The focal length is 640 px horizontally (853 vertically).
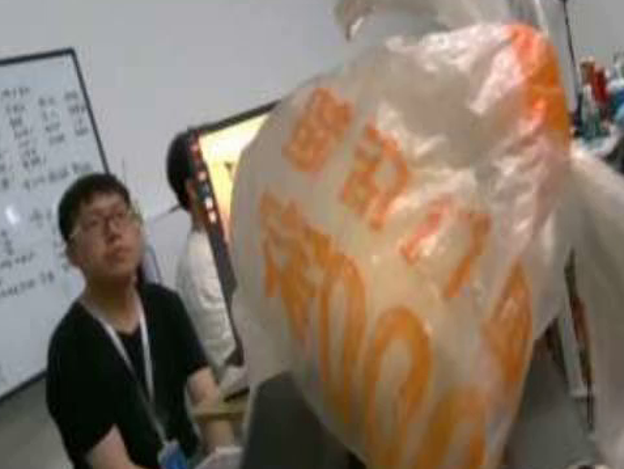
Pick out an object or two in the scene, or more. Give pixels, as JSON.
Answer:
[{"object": "knotted bag", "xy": [411, 269]}]

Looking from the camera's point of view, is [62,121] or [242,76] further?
[242,76]

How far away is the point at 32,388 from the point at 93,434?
46.37 inches

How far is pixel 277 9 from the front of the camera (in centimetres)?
412.8

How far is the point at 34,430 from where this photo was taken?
2678 mm

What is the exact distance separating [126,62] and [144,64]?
10.5cm

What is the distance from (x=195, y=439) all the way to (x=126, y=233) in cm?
48.4

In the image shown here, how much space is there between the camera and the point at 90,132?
9.430ft

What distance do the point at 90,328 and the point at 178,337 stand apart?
28.5 cm

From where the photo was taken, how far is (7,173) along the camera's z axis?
2.538 meters

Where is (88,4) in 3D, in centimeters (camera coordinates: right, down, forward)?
(-102.1, -78.1, 304.9)

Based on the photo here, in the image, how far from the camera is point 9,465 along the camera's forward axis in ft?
8.470

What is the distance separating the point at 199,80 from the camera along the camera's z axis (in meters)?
3.507

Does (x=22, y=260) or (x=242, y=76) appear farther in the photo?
(x=242, y=76)

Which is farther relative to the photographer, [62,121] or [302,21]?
[302,21]

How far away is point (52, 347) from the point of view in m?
1.768

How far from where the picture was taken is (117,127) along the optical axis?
3060 mm

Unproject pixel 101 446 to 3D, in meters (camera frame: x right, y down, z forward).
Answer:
(-0.554, 0.419, 1.672)
